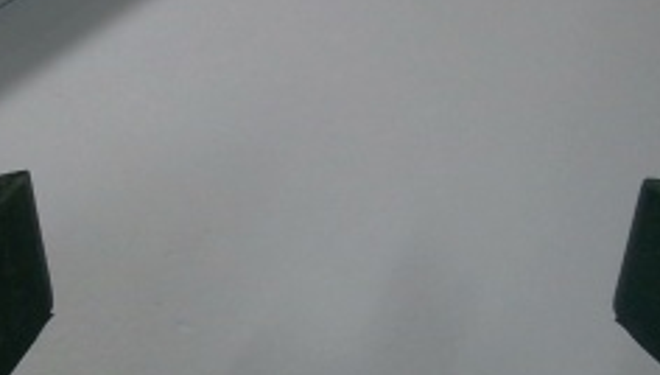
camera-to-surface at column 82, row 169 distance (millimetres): 178
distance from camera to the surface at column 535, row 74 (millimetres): 213
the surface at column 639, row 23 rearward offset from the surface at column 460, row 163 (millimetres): 46
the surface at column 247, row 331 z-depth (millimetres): 149
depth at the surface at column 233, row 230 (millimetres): 167
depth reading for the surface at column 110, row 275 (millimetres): 156
